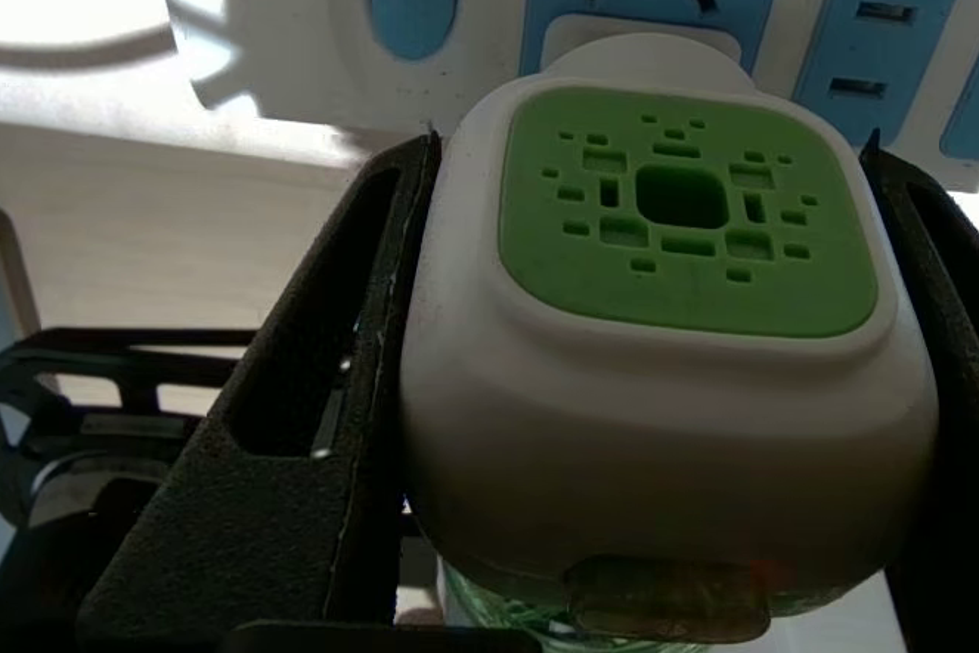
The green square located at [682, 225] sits 0.09 m from the camera.
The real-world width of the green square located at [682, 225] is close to 0.03 m.
